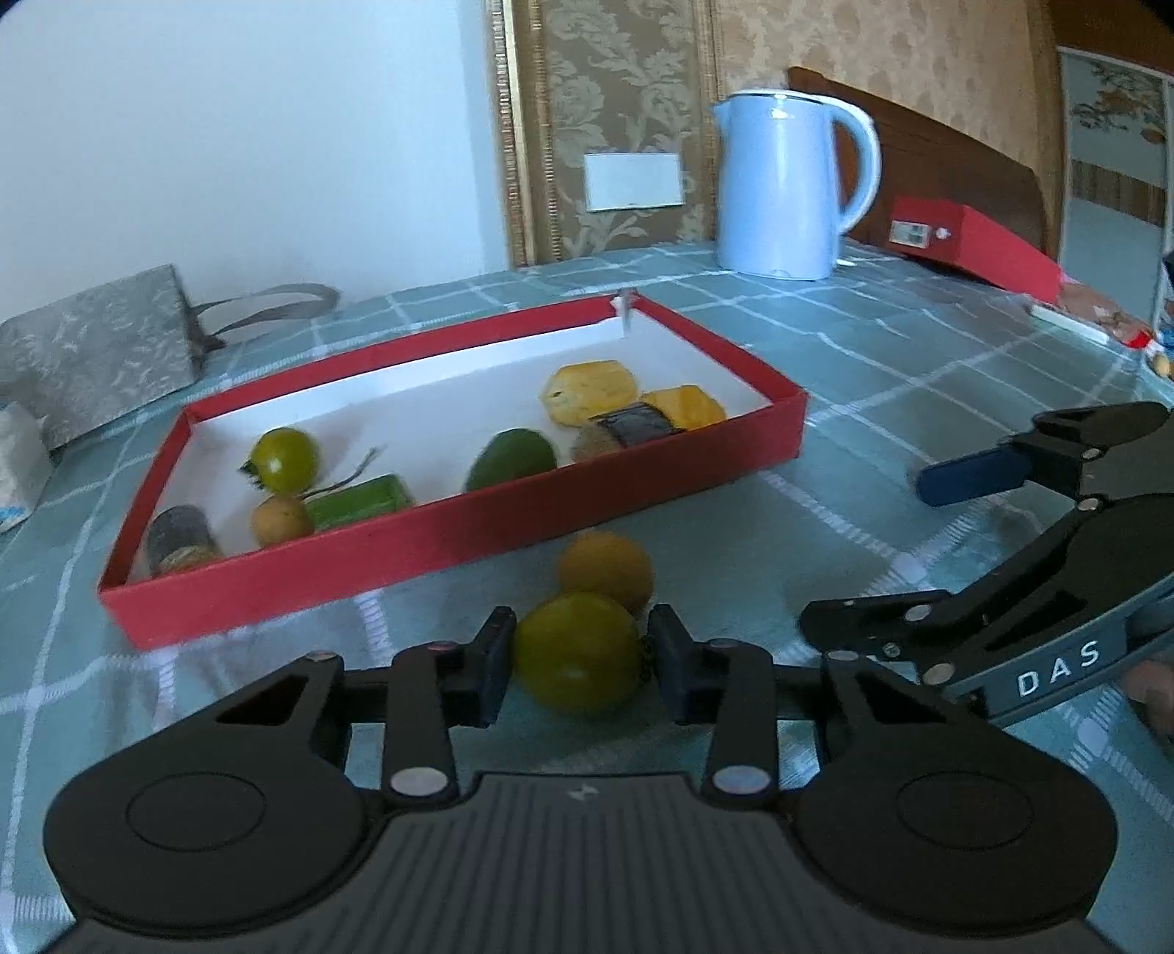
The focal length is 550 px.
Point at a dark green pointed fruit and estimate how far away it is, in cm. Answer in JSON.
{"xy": [511, 459], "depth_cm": 21.2}
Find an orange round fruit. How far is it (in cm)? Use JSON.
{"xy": [606, 571], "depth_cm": 17.1}
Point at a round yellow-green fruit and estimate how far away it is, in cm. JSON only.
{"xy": [578, 654], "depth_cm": 12.7}
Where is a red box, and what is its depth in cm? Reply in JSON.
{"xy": [976, 243], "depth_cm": 59.4}
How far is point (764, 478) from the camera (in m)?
0.245
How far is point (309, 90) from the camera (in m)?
0.541
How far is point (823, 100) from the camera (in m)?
0.485
